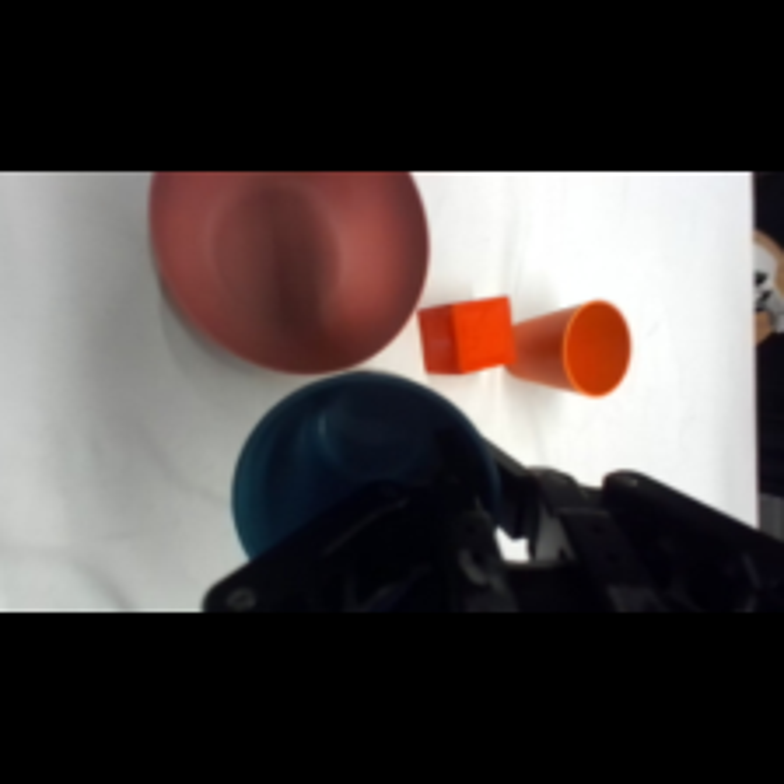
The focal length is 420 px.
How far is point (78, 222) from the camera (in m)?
0.266
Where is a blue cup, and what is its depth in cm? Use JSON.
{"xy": [334, 439], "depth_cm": 17.2}
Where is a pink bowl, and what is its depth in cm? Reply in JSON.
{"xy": [288, 271], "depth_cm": 31.6}
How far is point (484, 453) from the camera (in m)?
0.131
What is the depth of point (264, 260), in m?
0.308
